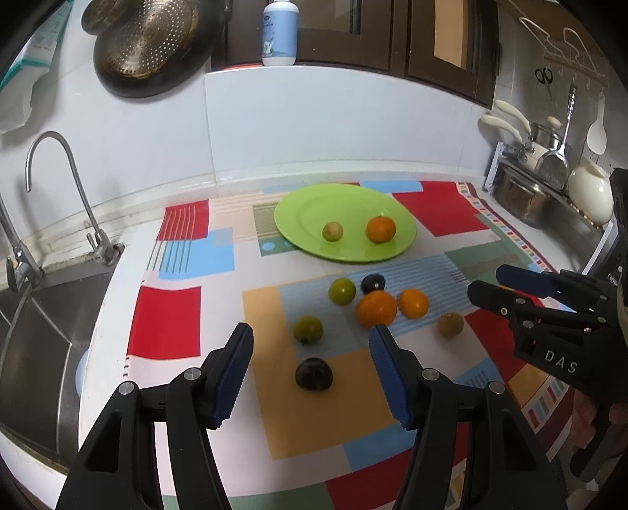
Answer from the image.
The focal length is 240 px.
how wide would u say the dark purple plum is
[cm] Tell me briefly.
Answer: Approximately 3.0 cm.
